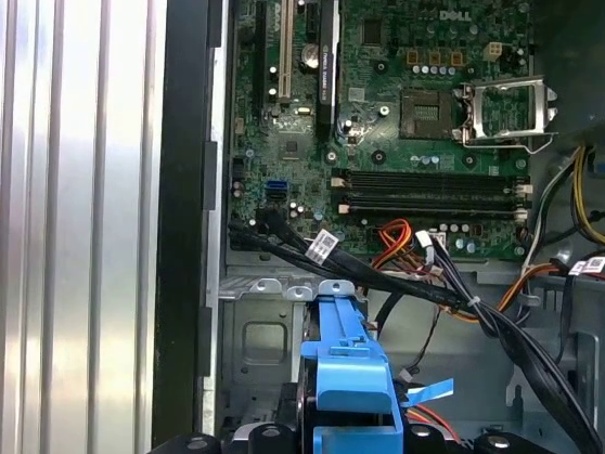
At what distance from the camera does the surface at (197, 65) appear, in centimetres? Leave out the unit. 19.4
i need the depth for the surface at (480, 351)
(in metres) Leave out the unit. 0.363
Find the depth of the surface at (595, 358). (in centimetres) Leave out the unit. 26.0
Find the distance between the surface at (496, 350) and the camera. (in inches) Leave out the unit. 14.3
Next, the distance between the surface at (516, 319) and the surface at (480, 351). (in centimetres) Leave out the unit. 5.1
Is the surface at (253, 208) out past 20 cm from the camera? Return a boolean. true
